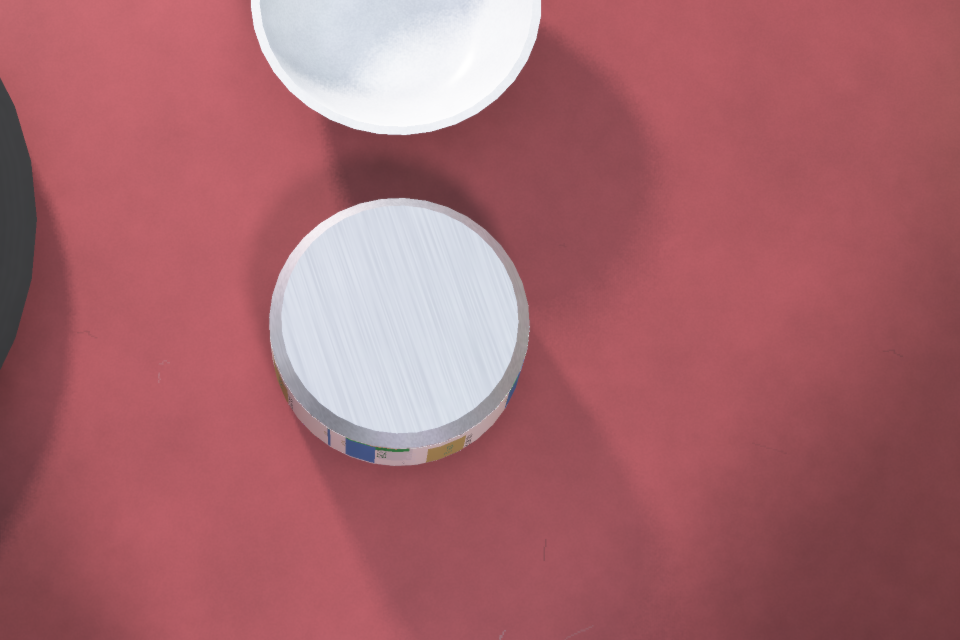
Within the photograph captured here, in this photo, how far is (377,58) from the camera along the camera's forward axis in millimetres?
789

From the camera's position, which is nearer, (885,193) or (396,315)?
(396,315)

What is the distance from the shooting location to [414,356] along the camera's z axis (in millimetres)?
728

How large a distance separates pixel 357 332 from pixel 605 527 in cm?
10.7

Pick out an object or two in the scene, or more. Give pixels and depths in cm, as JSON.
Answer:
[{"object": "can", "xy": [398, 331], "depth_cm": 73.0}]

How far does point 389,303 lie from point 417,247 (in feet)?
0.070

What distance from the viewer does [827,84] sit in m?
0.800

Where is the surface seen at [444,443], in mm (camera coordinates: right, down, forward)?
(-11, 40, 728)

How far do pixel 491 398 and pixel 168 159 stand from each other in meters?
0.147

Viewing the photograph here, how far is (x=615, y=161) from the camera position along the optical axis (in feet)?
2.583

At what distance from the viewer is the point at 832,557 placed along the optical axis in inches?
29.65

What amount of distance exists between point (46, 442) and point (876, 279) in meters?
0.289

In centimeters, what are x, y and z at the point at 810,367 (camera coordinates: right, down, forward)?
(11.3, 1.6, 77.1)

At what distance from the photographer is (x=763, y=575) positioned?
2.461ft

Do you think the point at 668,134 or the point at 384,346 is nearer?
the point at 384,346

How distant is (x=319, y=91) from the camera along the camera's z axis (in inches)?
30.39

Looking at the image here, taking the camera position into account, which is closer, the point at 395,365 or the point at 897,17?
the point at 395,365

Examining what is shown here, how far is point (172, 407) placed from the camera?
29.69 inches
